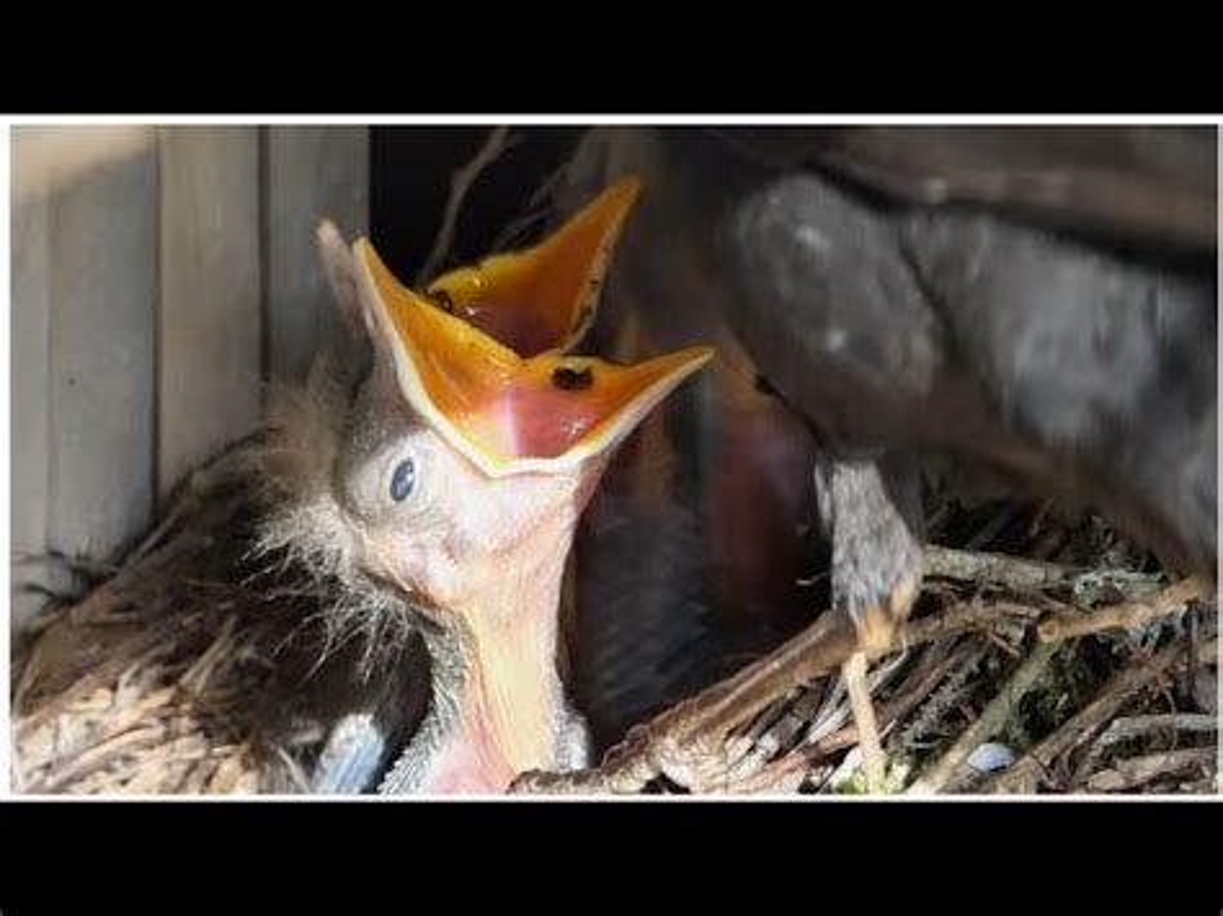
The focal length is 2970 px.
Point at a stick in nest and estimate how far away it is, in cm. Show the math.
Position in the image: (1126, 612)
Endpoints: (1038, 636), (1211, 589)
Span in the image = sqrt((1211 - 1038)**2 + (636 - 589)**2) = 179 px
Actual span ~ 1.7 cm
Distance from the camera = focal length * actual span / span in the image = 2970 * 1.7 / 179 = 28.2 cm
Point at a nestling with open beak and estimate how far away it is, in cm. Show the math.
Position in the image: (476, 481)
Endpoints: (455, 790), (496, 259)
Span in the image = sqrt((496 - 455)**2 + (790 - 259)**2) = 533 px
Actual span ~ 5.0 cm
Distance from the camera = focal length * actual span / span in the image = 2970 * 5.0 / 533 = 27.9 cm
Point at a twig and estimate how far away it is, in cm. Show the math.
Position in the image: (746, 690)
Endpoints: (514, 788), (1030, 607)
Span in the image = sqrt((1030 - 514)**2 + (788 - 607)**2) = 547 px
Actual span ~ 5.2 cm
Distance from the camera = focal length * actual span / span in the image = 2970 * 5.2 / 547 = 28.2 cm
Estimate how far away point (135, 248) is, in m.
0.285
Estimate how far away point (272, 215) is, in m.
0.281
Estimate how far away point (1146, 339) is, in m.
0.262
